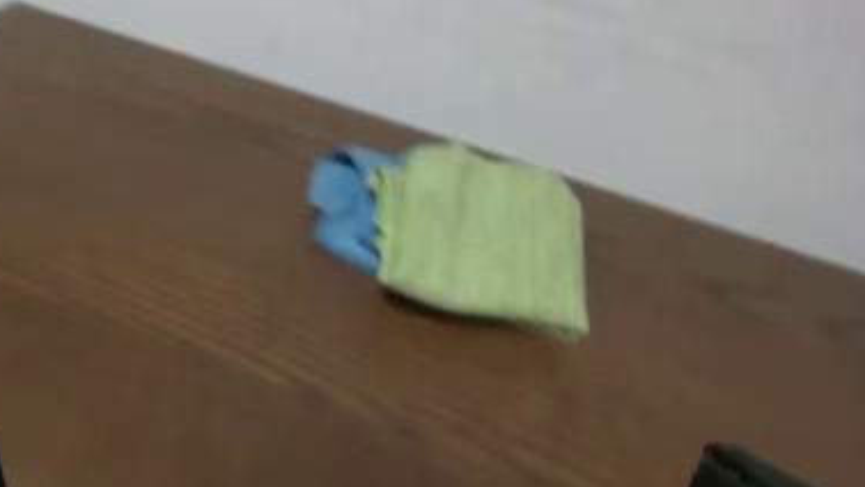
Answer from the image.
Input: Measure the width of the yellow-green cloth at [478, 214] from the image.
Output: Maybe 14.6 cm.
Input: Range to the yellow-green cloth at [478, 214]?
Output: Roughly 51.4 cm from the viewpoint.
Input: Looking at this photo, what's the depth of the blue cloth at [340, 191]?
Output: I'd say 55.7 cm.
